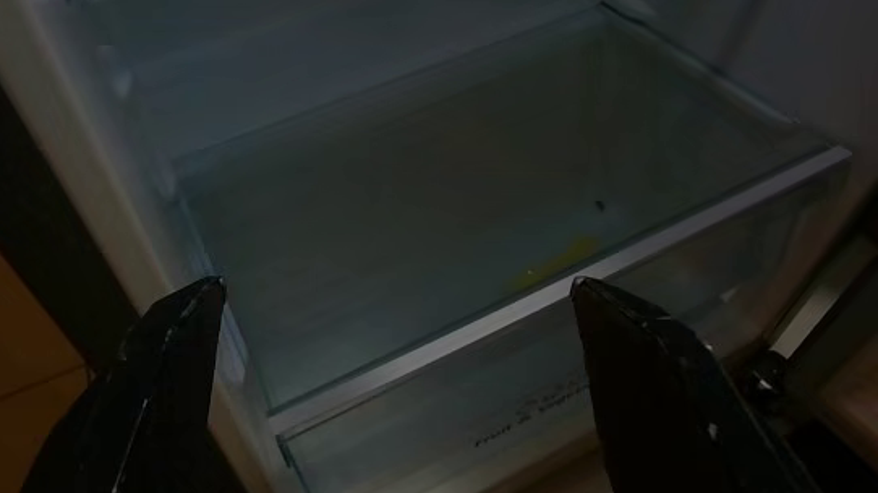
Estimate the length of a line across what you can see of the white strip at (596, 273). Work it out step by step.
Real span: about 39.4 cm
Endpoints: (272, 430), (849, 152)
Span in pixels = sqrt((849 - 272)^2 + (430 - 152)^2) = 640 px
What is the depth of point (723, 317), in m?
0.546
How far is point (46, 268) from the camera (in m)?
0.202
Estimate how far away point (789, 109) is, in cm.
44.0
